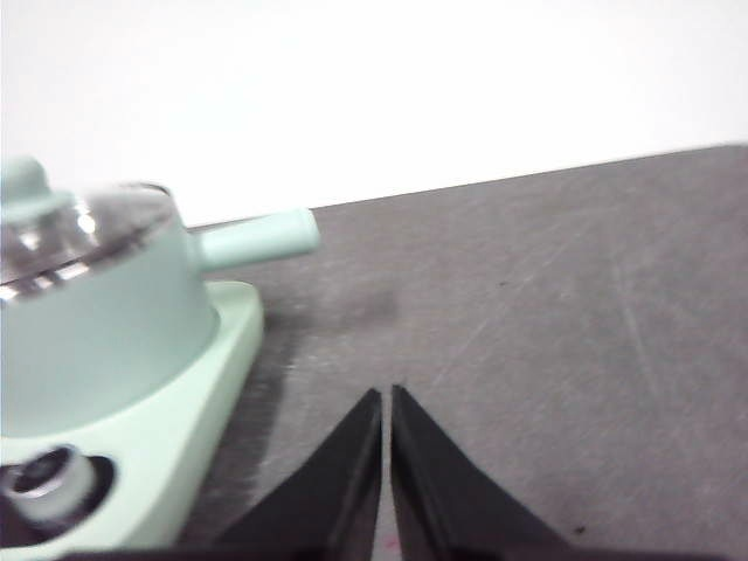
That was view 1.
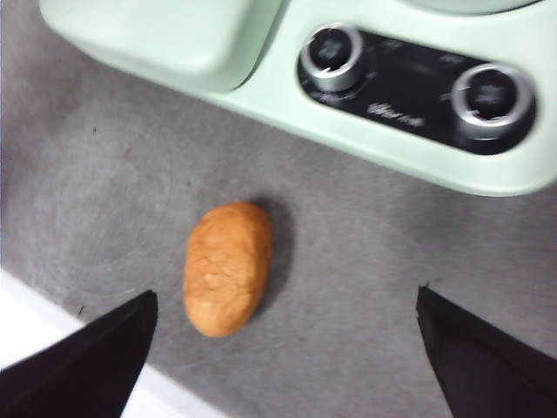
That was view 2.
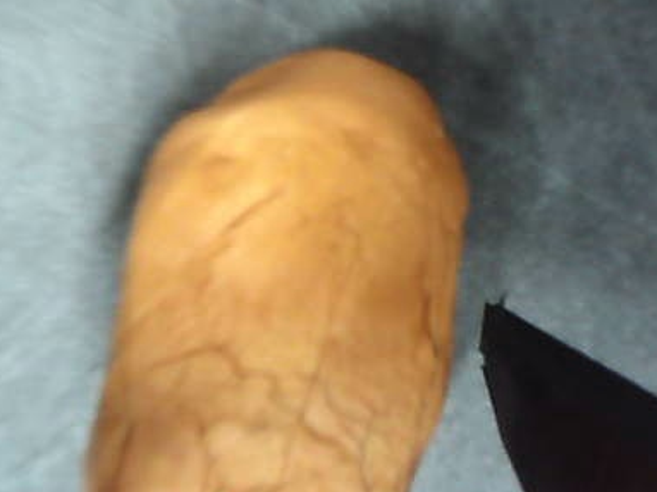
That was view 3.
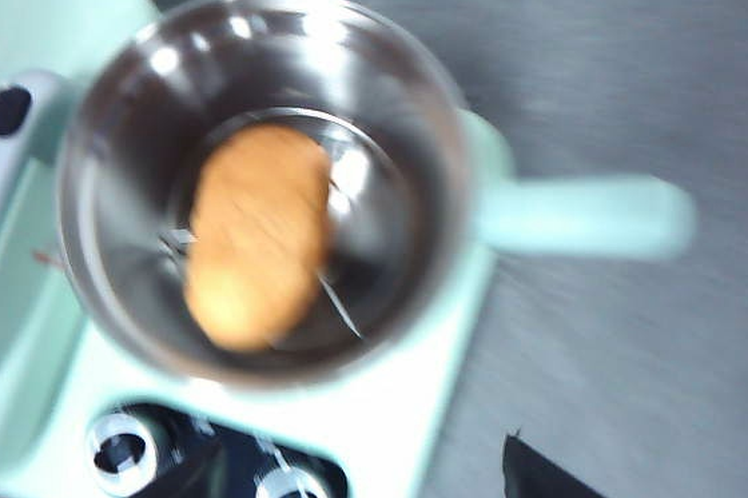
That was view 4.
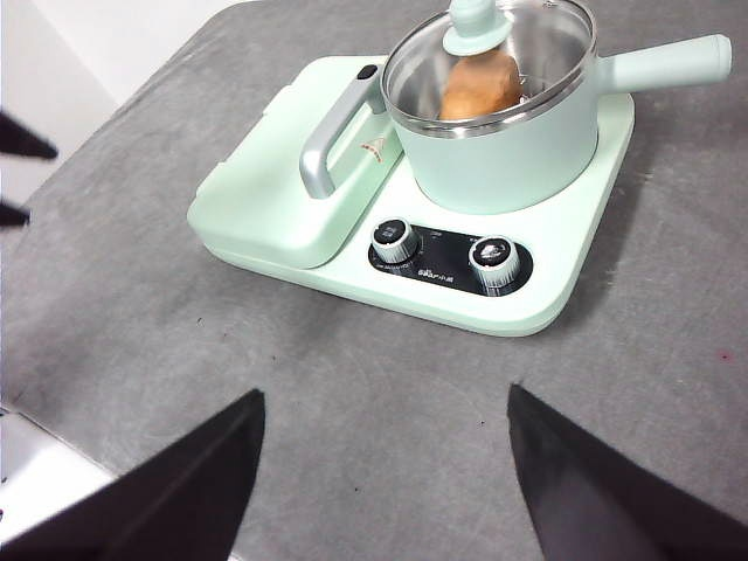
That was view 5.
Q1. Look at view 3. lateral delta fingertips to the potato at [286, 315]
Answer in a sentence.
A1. The side-to-side move that centers the gripper on the potato at [286, 315] is 0.007 m to the right.

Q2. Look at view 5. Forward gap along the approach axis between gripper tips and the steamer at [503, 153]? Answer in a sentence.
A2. The fingertips would draw even with the steamer at [503, 153] after a forward move of 0.268 m.

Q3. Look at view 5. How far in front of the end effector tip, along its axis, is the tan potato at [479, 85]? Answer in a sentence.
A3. Along the gripper's pointing direction, the tan potato at [479, 85] lies ahead of the fingertips by 0.304 m.

